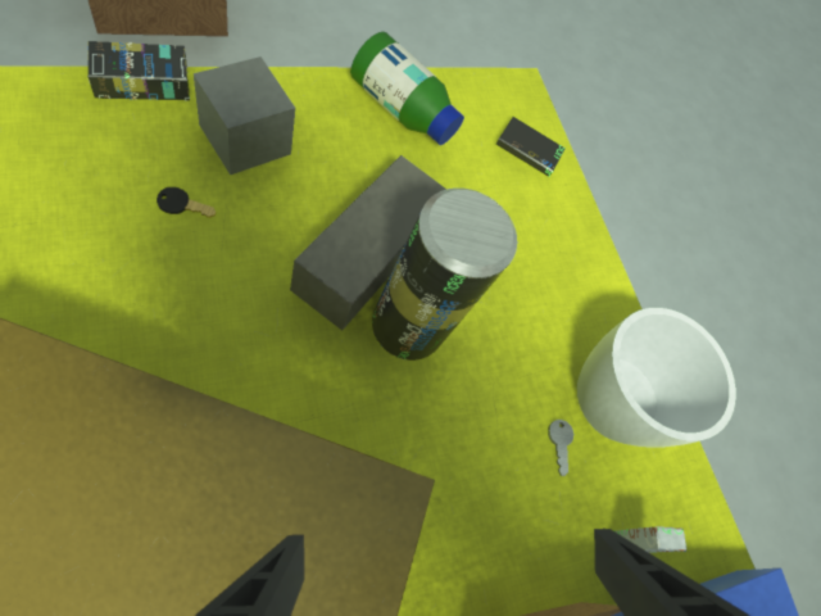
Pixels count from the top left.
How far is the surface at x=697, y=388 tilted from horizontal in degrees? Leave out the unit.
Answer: 83
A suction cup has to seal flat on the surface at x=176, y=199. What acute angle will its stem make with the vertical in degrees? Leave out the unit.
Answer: 0
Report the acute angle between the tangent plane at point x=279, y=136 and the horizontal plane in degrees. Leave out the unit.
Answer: 90
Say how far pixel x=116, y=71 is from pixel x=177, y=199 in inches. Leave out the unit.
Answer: 4.1
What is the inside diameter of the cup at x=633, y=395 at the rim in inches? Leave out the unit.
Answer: 3.1
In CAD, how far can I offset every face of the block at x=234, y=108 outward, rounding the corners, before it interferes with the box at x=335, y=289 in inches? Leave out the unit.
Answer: 2.9
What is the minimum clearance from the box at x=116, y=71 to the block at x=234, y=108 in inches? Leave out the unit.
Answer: 0.9
